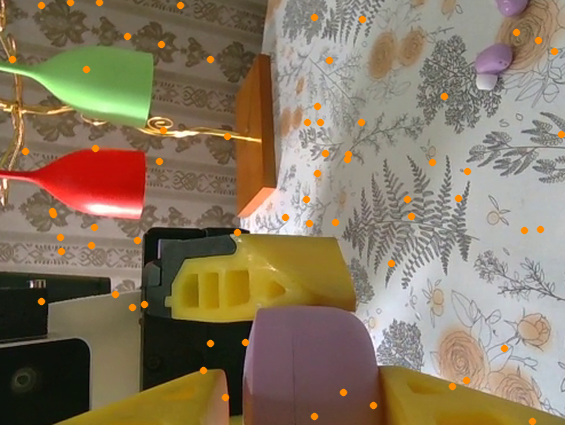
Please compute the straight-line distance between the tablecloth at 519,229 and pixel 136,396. 224 millimetres
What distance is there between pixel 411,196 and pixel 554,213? 116 millimetres
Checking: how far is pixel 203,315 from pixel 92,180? 410 millimetres
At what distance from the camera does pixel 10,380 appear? 133 millimetres
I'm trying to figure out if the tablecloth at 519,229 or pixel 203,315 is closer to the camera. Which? pixel 203,315
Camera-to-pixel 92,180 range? 496 millimetres
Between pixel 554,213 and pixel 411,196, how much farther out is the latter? 107 millimetres
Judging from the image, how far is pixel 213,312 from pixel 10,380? 63 millimetres
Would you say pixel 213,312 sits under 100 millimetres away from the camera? no
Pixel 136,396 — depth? 77 millimetres
